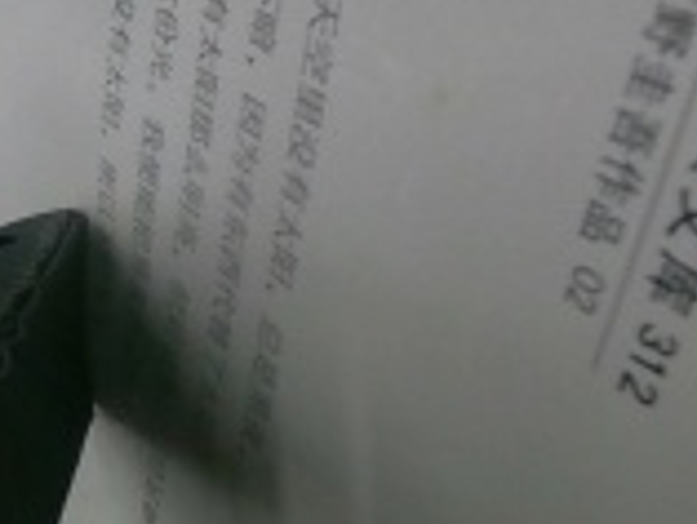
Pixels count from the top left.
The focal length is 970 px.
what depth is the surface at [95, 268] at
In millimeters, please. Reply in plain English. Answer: From the viewpoint of this photo, the surface at [95, 268] is 96 mm away.
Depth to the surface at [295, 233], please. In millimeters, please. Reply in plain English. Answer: The surface at [295, 233] lies at roughly 79 mm from the camera.
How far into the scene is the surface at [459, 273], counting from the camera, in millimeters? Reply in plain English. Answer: The range from the camera to the surface at [459, 273] is 70 mm.
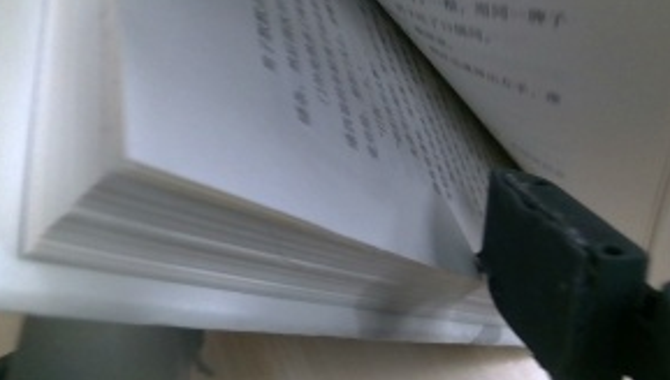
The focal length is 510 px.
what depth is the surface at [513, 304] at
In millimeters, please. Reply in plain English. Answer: From the viewpoint of this photo, the surface at [513, 304] is 91 mm away.
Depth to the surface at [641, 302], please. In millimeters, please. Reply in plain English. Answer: The surface at [641, 302] lies at roughly 73 mm from the camera.
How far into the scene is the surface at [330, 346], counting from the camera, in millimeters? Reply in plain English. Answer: The range from the camera to the surface at [330, 346] is 142 mm.
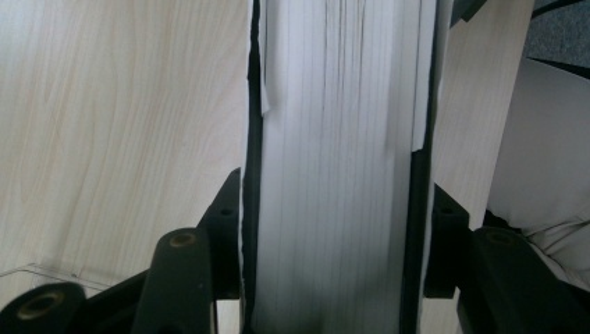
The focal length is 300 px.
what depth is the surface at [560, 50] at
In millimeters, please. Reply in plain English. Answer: From the viewpoint of this photo, the surface at [560, 50] is 902 mm away.
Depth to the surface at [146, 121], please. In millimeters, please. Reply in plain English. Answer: The surface at [146, 121] lies at roughly 284 mm from the camera.
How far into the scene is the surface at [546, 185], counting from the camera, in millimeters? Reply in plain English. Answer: The range from the camera to the surface at [546, 185] is 344 mm.
